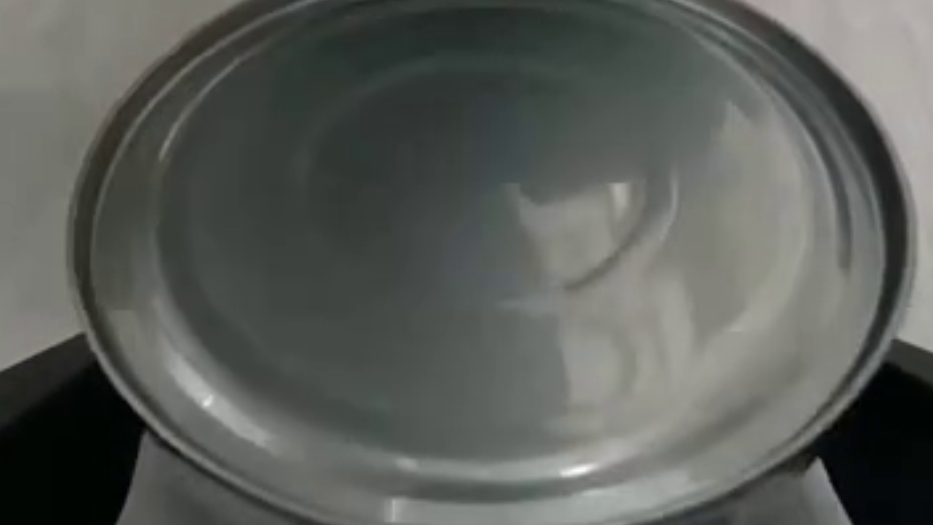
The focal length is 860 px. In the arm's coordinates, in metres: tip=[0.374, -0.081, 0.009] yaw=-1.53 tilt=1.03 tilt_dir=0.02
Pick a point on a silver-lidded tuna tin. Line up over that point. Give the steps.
Silver-lidded tuna tin: at (489, 229)
Spot straight below the gripper: (479, 353)
Gap right in the image: about -0.001 m
Gap up in the image: about -0.001 m
Image right, in the arm's axes = (cos(yaw), sin(yaw)) = (cos(-1.53), sin(-1.53)) = (0.041, -0.999)
Image up, in the arm's axes = (-sin(yaw), cos(yaw)) = (0.999, 0.041)
Move = gap right * image right + gap up * image up = -0.001 * (0.041, -0.999) + (-0.001) * (0.999, 0.041) = (-0.001, 0.001) m
New position = tip + move = (0.374, -0.081) + (-0.001, 0.001) = (0.373, -0.080) m
Length of the move = sqrt((-0.001)^2 + 0.001^2) = 0.001 m
Lined up to begin with (within 0.02 m)? 0.001 < 0.02, so yes
